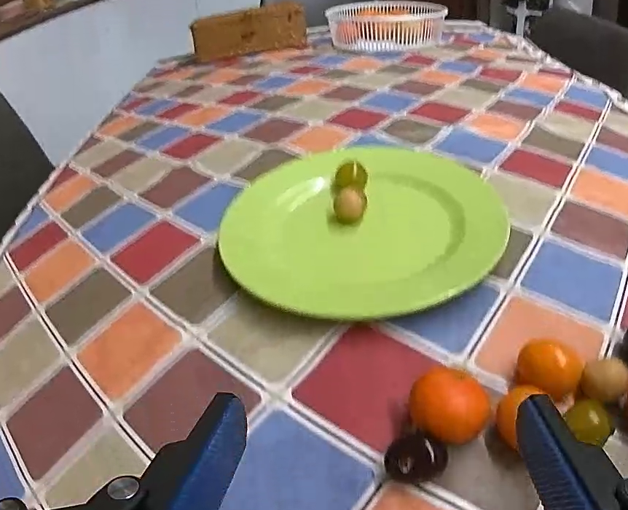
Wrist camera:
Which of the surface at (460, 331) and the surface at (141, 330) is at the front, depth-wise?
In the comparison between the surface at (460, 331) and the surface at (141, 330), the closer to the camera is the surface at (460, 331).
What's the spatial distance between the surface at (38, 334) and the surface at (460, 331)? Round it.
The Euclidean distance from the surface at (38, 334) to the surface at (460, 331) measures 32 cm.
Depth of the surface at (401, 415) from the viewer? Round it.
As far as I can tell, the surface at (401, 415) is 22 cm from the camera.
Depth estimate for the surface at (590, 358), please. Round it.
The surface at (590, 358) is at a depth of 23 cm.
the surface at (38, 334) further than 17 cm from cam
Yes
